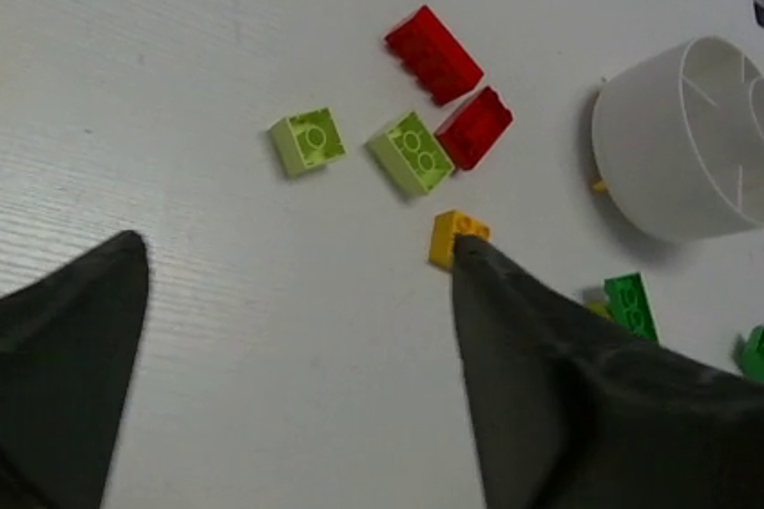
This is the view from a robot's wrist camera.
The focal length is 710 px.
Which direction and how far sideways to align the fingertips with the small green lego at (406, 149)?
[A] right 5.5 centimetres
[B] left 5.5 centimetres
Answer: [A]
How much more forward travel do the fingers need to be level with the small green lego at (406, 149)?
[A] 37.0 centimetres
[B] 116.6 centimetres
[C] 20.8 centimetres
[D] 65.7 centimetres
Answer: [C]
